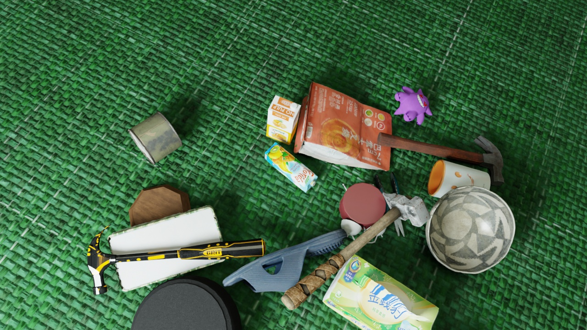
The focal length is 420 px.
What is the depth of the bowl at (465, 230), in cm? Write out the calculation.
Edges: (425, 230), (515, 230)
True size ~ 18.7 cm
Apparent size = 515 - 425 = 90 px
Distance = focal length * true size / apparent size = 420 * 18.7 / 90 = 87.3 cm
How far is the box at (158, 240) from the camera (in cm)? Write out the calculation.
Edges: (115, 264), (220, 232)
True size ~ 21.2 cm
Apparent size = sqrt((220 - 115)**2 + (264 - 232)**2) = 110 px
Distance = focal length * true size / apparent size = 420 * 21.2 / 110 = 80.9 cm
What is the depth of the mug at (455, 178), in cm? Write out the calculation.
Edges: (429, 174), (489, 189)
True size ~ 13.6 cm
Apparent size = sqrt((489 - 429)**2 + (189 - 174)**2) = 62 px
Distance = focal length * true size / apparent size = 420 * 13.6 / 62 = 92.1 cm
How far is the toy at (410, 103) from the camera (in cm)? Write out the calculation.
Edges: (420, 88), (420, 125)
True size ~ 8.7 cm
Apparent size = 125 - 88 = 37 px
Distance = focal length * true size / apparent size = 420 * 8.7 / 37 = 98.8 cm
